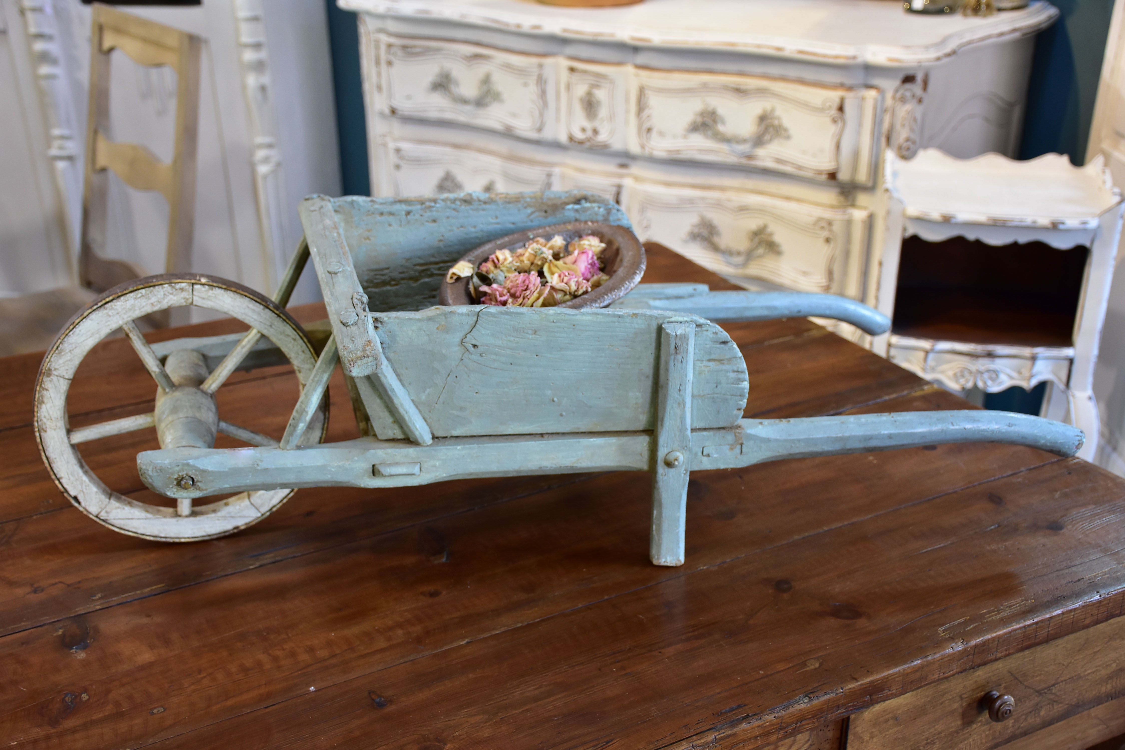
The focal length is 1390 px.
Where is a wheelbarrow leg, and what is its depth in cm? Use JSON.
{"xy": [672, 442], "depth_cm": 141.2}
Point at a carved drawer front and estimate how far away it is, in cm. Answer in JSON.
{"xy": [758, 123], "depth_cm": 250.9}
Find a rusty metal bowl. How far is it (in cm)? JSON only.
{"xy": [613, 260], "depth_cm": 155.8}
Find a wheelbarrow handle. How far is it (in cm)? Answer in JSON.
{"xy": [899, 433], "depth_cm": 143.9}
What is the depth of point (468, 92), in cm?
292.4
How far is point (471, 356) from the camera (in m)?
1.374
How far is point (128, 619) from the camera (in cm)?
136.9
